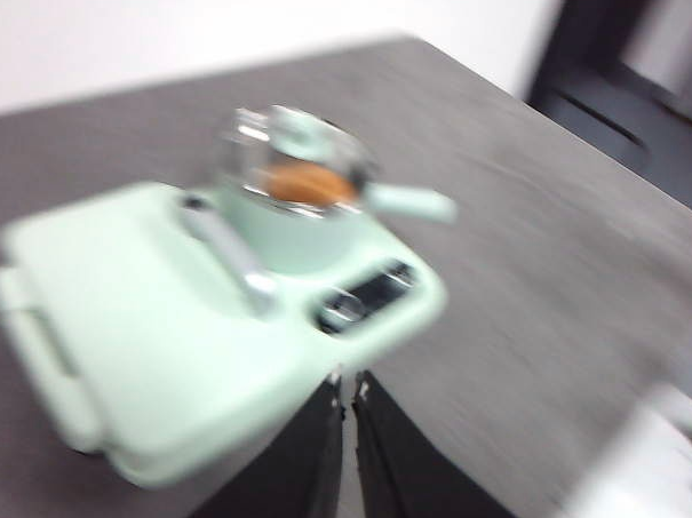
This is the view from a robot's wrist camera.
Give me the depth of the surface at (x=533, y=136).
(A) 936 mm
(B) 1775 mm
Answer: A
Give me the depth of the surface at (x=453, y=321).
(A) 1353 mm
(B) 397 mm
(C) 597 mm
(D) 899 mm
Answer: C
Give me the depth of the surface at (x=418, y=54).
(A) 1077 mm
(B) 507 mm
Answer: A
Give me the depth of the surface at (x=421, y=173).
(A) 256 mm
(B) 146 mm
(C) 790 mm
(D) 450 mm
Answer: C
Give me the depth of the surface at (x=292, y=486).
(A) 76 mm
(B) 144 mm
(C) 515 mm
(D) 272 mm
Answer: A
